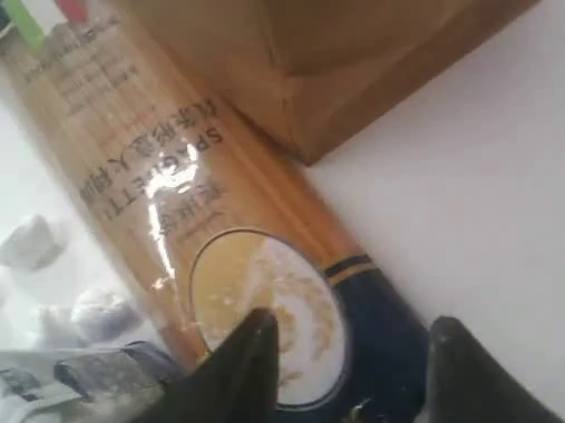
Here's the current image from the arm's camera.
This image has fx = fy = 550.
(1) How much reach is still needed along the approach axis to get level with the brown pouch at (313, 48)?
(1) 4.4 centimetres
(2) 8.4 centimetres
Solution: 2
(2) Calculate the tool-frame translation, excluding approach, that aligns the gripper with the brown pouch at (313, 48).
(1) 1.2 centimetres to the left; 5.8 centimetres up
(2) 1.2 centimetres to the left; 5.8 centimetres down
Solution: 1
